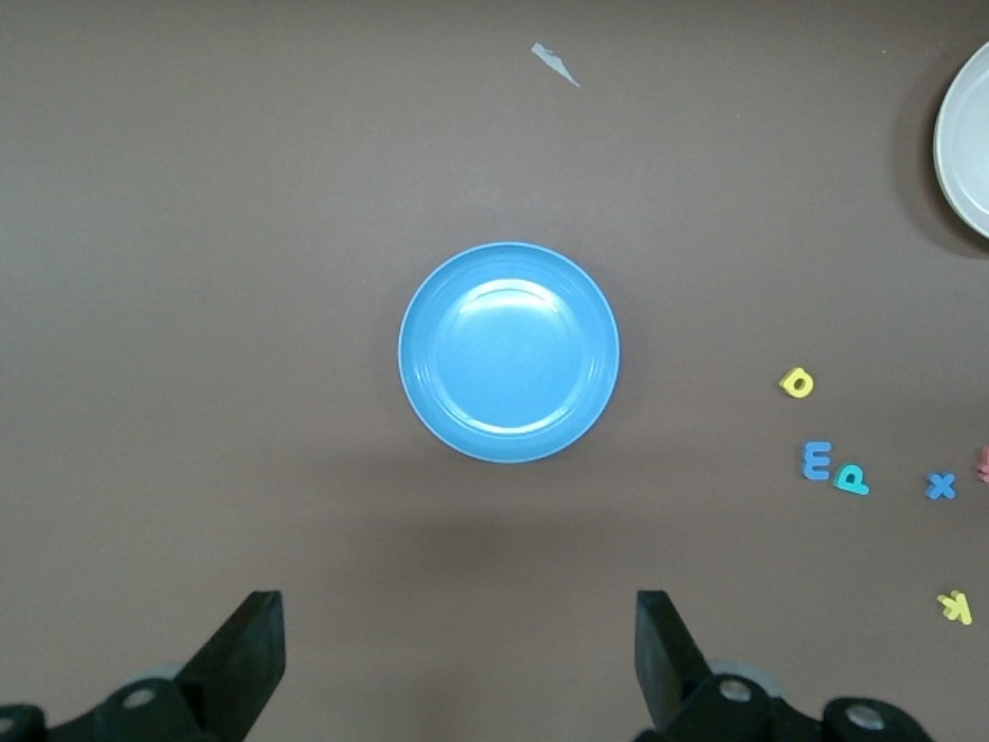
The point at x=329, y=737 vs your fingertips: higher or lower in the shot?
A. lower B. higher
A. lower
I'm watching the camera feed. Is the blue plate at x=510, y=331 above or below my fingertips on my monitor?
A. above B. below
A. above
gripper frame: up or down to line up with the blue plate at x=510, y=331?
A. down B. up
B. up
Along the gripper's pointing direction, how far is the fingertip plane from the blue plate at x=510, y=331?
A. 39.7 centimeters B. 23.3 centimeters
A. 39.7 centimeters
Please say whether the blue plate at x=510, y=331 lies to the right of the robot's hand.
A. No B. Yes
B. Yes
